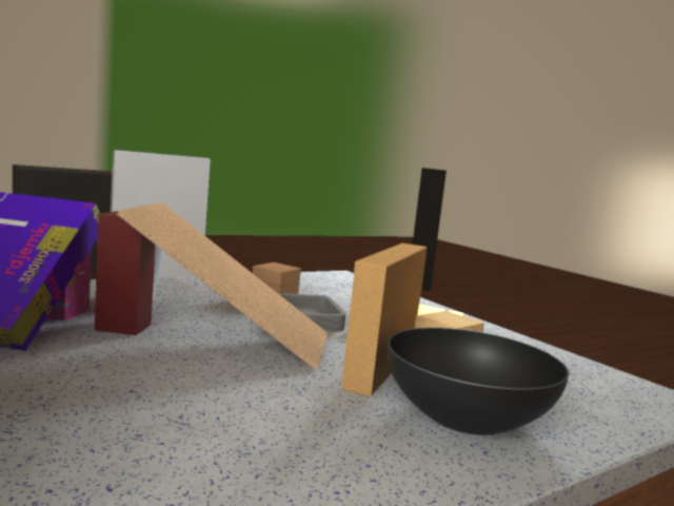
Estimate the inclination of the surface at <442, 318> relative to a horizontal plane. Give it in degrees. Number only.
2

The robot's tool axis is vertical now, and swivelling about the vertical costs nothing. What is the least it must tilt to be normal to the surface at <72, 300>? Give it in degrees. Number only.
90

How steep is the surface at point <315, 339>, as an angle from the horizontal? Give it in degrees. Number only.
32

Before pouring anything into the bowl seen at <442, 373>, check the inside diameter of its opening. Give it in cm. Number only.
15.2

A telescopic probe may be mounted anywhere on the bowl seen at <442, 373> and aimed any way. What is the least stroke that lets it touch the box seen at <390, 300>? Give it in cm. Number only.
1.0

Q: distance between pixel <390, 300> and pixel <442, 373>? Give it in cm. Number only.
9.2

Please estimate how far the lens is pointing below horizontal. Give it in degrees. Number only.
9

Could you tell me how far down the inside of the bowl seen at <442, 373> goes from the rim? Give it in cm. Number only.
5.5

